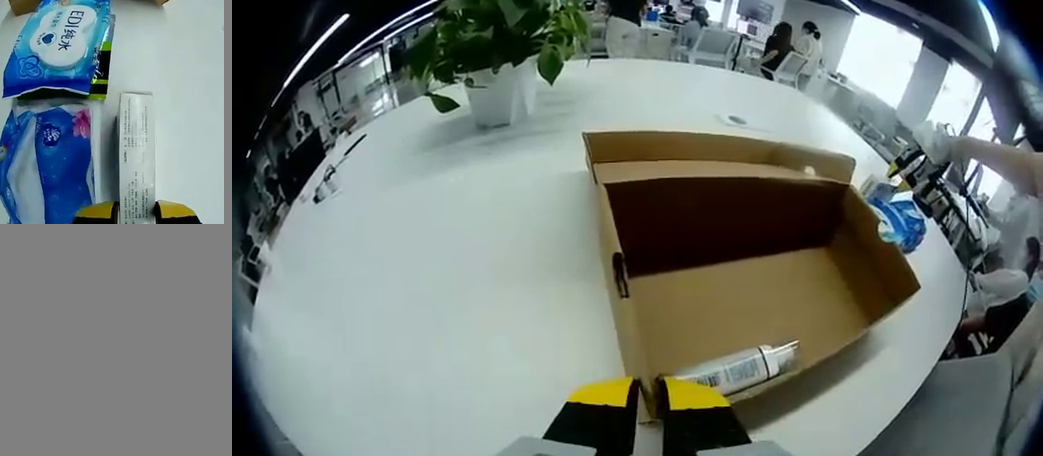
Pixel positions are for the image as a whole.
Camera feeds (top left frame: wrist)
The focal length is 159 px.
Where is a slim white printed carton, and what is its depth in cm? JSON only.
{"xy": [137, 150], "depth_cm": 11.7}
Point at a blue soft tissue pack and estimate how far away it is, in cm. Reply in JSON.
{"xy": [49, 173], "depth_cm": 10.2}
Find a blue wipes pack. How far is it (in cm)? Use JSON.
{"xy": [56, 45], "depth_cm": 14.0}
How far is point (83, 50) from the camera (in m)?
0.148
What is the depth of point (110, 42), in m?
0.196
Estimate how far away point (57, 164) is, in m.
0.109
